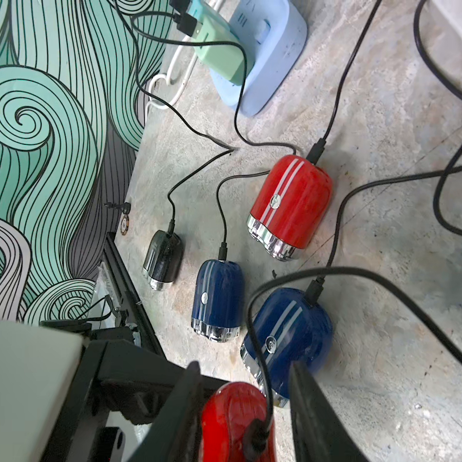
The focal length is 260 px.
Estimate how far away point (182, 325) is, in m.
0.32
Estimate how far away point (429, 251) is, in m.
0.14
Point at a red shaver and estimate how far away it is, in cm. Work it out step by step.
Location: (289, 209)
Endpoints: (259, 192), (318, 223)
Span in the image = √((318 - 259)² + (223 - 192)²) = 67 px
True span ≈ 4.9 cm
Depth = focal length · true span / span in the image = 260 · 4.9 / 67 = 19.0 cm
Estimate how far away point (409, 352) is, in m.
0.14
